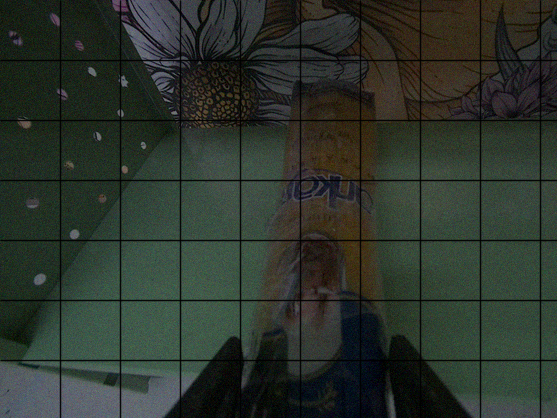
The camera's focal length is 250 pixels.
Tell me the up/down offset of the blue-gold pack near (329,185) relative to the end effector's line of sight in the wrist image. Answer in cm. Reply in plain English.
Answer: To line the gripper up with the blue-gold pack near (329,185) in its own frame, it must move 3.4 cm up.
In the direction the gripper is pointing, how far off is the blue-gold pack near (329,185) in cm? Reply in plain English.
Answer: Along the gripper's pointing direction, the blue-gold pack near (329,185) lies ahead of the fingertips by 6.8 cm.
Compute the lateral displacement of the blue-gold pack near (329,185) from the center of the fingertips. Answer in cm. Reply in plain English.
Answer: Laterally, the blue-gold pack near (329,185) lies away from the gripper tips by 0.9 cm to the right.
